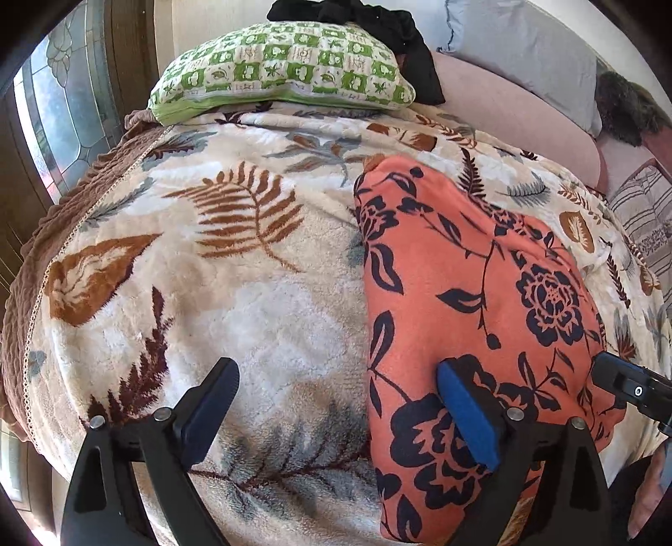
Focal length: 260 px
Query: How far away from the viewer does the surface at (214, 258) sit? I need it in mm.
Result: 188
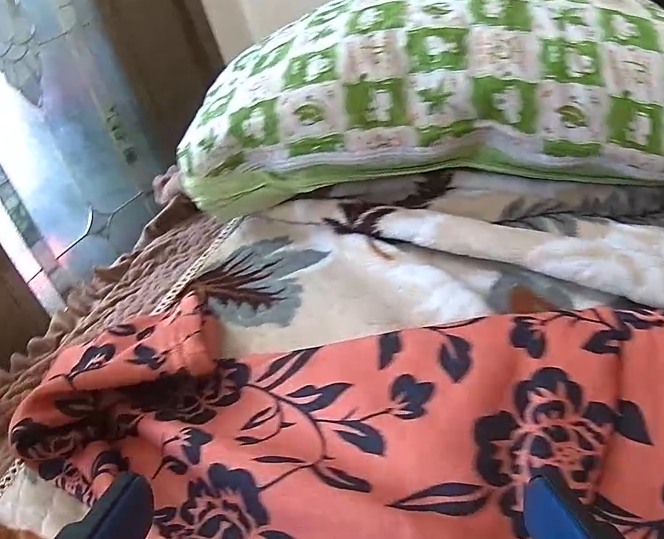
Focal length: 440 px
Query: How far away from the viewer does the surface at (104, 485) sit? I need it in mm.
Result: 178
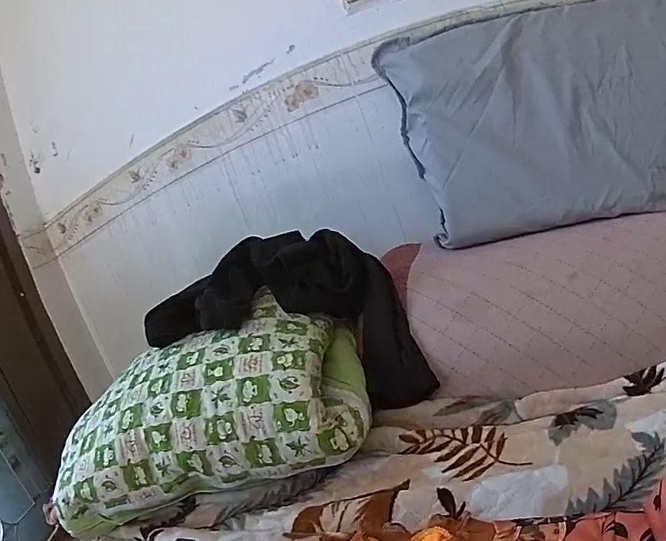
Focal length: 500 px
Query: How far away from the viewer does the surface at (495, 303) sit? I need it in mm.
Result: 638
